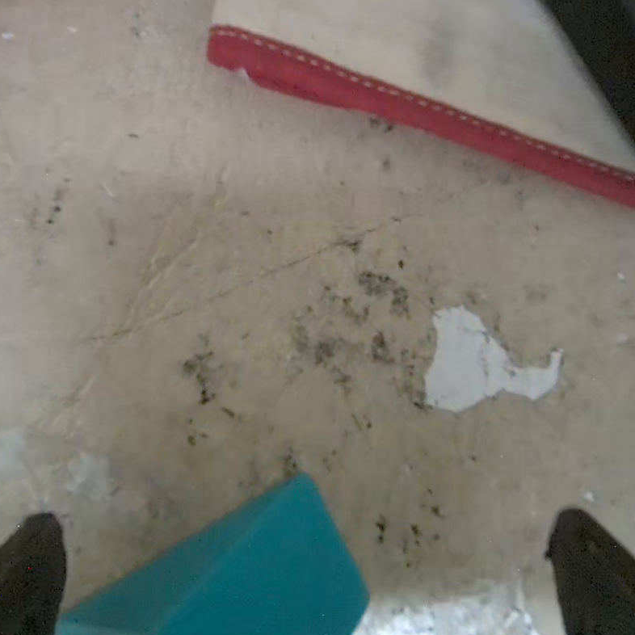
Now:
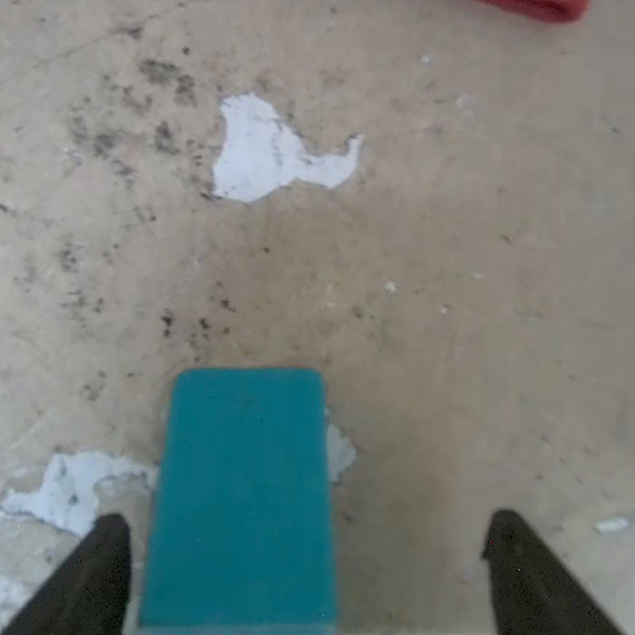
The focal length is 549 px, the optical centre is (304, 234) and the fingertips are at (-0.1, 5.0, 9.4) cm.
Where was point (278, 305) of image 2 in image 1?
[484, 513]
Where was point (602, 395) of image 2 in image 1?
out of view
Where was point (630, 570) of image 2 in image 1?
out of view
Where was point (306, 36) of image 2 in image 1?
[512, 252]
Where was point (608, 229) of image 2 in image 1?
out of view
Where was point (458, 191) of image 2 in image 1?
out of view
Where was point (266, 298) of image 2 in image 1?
[473, 506]
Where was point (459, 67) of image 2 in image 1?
out of view
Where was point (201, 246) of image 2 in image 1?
[413, 454]
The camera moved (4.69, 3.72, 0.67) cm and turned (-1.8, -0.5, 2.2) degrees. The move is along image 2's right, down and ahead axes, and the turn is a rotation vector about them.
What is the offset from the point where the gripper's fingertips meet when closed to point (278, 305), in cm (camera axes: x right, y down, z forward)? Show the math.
In image 1: (484, 513)
Lens distortion: small
Corrected for the turn = (484, 513) rotated by (1.8, 0.5, -2.2) degrees = (497, 485)
Shift in x = 497 - 278 = 219 px
Pixels from centre = 497 - 304 = 193 px
Depth = (focal length · move right - pixels from centre · move ahead) / shift = (549 · 4.69 - 193 · 0.67) / 219 = (2574.81 - 129.31) / 219 = 2445.5 / 219 = 11.2 cm
Right of the camera = (x - centre x) · depth / focal length = (278 - 304) · 11.2 / 549 = -0.5 cm
Down from the camera = (y - centre y) · depth / focal length = (305 - 234) · 11.2 / 549 = 1.4 cm
From the fingertips = (right, down, depth) - fingertips = (-0.5, 1.4, 11.2) - (-0.1, 5.0, 9.4) = (-0.4, -3.6, 1.8) cm
Would the fingertips close on that exact spot? no
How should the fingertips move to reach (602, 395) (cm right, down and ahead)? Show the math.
In image 1: out of view, so can't triangulate
Depth by eye ≈ 11.4 cm
Right of the camera ≈ 6.2 cm
Down from the camera ≈ 3.1 cm
From the fingertips = (right, down, depth) - fingertips = (6.2, 3.1, 11.4) - (-0.1, 5.0, 9.4) = (6.3, -1.9, 2.0) cm
Would the fingertips close on that exact spot? no
